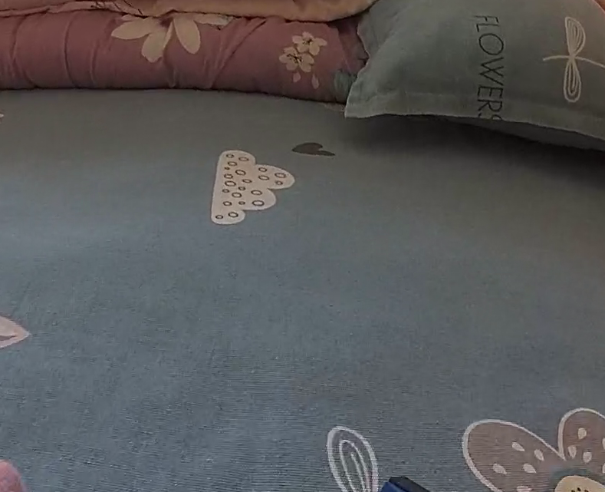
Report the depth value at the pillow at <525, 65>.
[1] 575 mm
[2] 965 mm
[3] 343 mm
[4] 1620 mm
1

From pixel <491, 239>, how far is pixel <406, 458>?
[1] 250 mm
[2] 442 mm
1

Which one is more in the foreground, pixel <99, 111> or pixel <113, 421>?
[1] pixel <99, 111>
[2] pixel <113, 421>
2

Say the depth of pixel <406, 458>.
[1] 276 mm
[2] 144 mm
1

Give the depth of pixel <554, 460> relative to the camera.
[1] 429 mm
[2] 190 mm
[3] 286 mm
3

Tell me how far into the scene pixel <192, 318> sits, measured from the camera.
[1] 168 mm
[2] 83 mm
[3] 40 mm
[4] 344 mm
4

